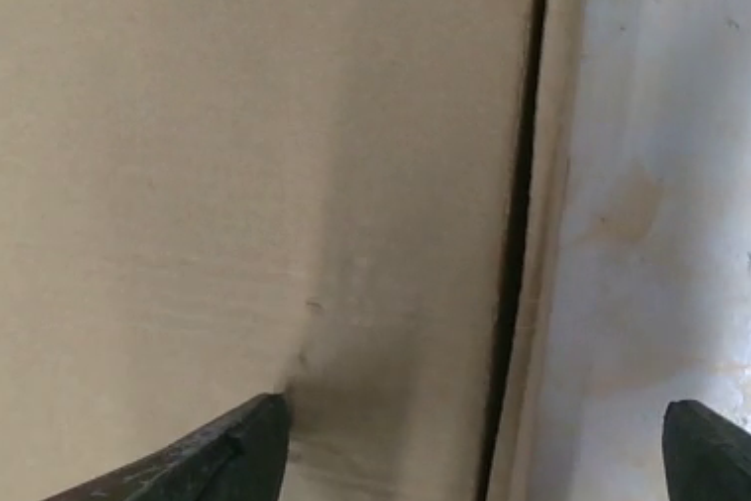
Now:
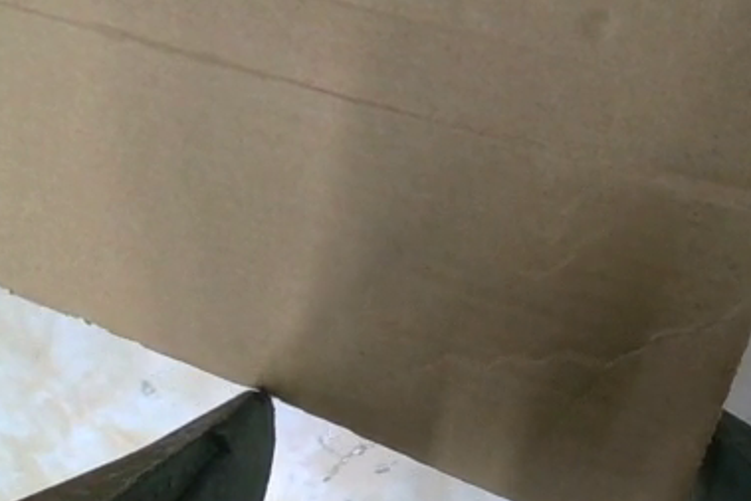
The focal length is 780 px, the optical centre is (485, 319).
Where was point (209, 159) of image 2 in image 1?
out of view
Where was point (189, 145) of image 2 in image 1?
out of view
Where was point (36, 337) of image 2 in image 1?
out of view
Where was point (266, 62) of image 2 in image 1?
out of view
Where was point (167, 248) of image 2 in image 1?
out of view
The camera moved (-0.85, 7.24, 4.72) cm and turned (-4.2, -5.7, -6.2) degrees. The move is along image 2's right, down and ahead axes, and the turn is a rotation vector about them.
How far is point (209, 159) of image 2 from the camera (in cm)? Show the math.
In image 1: out of view, so can't triangulate
Depth by eye ≈ 13.3 cm
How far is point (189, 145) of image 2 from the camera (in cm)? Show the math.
In image 1: out of view, so can't triangulate
Depth by eye ≈ 13.3 cm
